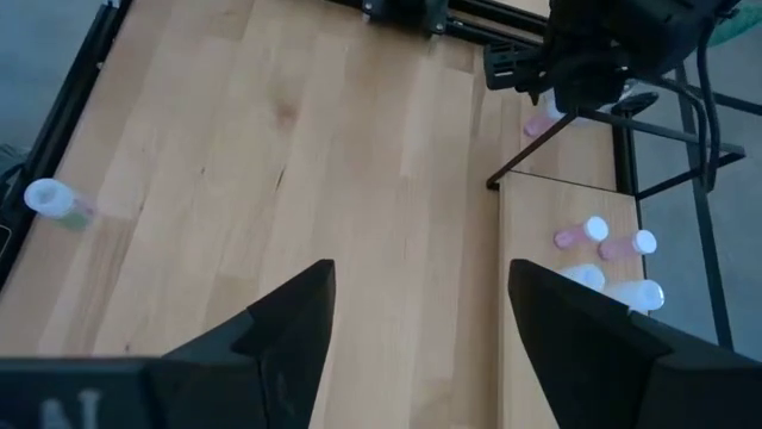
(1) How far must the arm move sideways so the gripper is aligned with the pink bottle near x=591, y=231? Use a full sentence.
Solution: The TCP must translate sideways to align with the pink bottle near x=591, y=231, by 8.7 inches to the right.
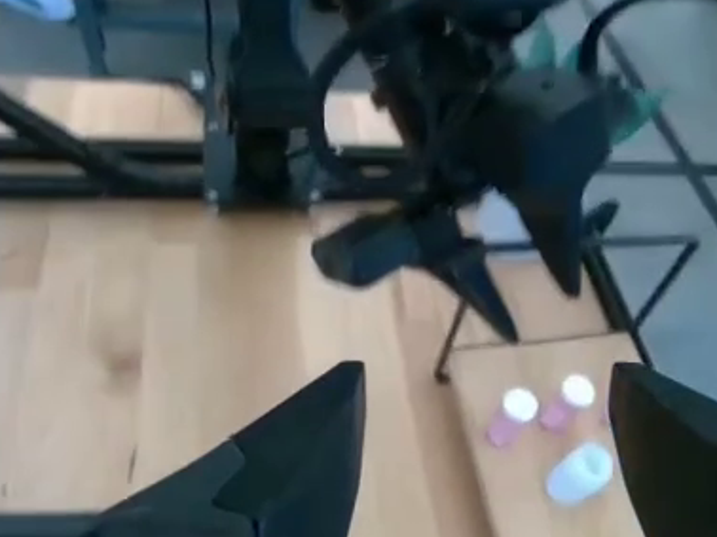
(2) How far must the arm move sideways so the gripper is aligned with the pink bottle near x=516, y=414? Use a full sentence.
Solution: The TCP must translate sideways to align with the pink bottle near x=516, y=414, by 2.3 inches to the right.
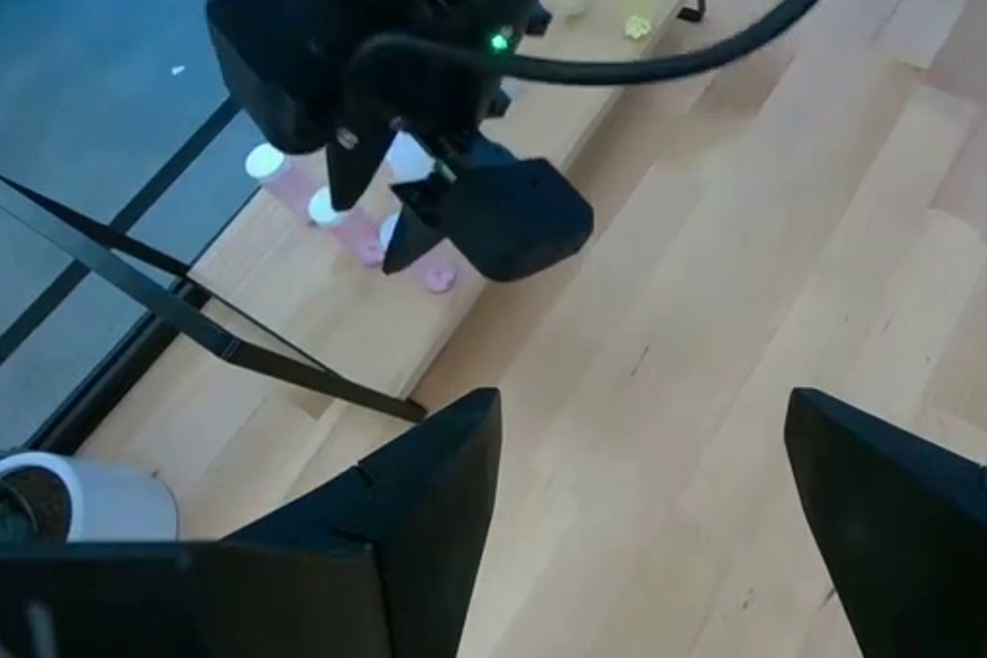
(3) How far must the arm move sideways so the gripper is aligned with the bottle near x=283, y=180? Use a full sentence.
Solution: The TCP must translate sideways to align with the bottle near x=283, y=180, by 8.1 inches to the left.
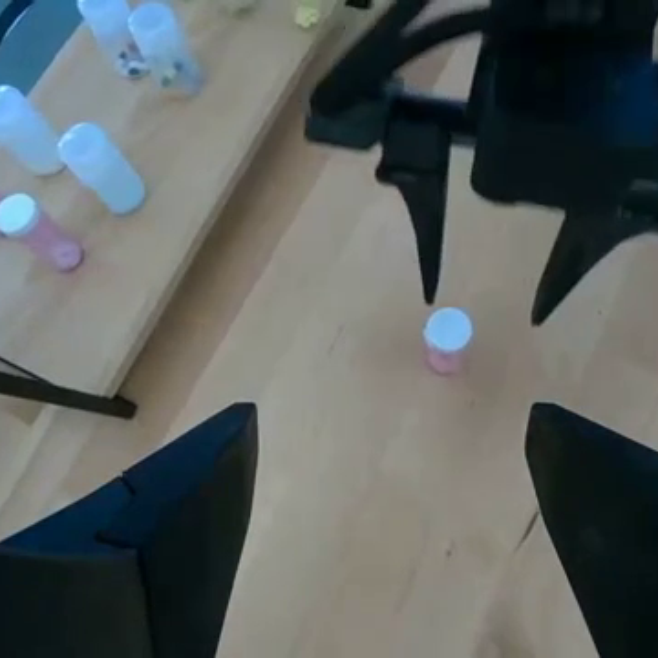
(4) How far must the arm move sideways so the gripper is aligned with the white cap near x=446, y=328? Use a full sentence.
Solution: The TCP must translate sideways to align with the white cap near x=446, y=328, by 2.1 inches to the right.
